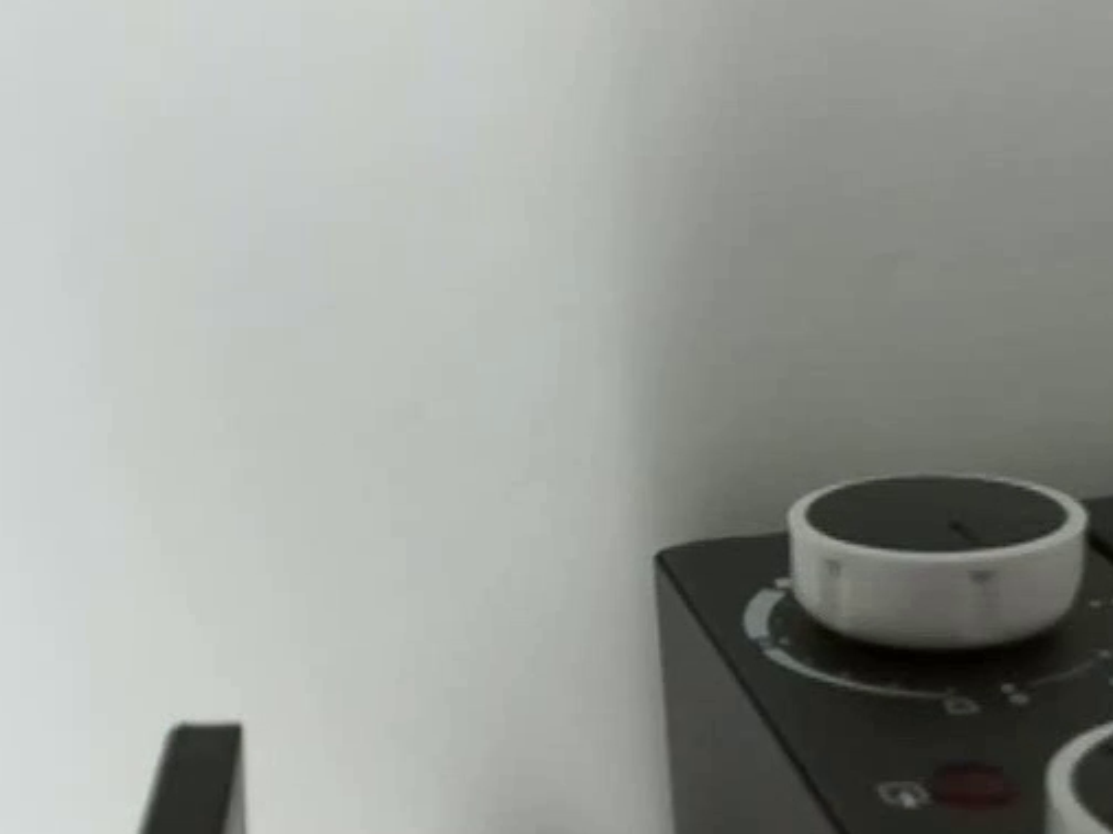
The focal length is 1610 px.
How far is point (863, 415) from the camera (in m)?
0.311
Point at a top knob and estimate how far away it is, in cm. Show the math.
Position in the image: (931, 554)
Opposite edges: (791, 561), (1081, 561)
Size in the image = 1081 - 791 = 290 px
True size ≈ 4.0 cm
Depth = focal length * true size / size in the image = 1610 * 4.0 / 290 = 22.2 cm
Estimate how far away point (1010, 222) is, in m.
0.302
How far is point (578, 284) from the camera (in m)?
0.301
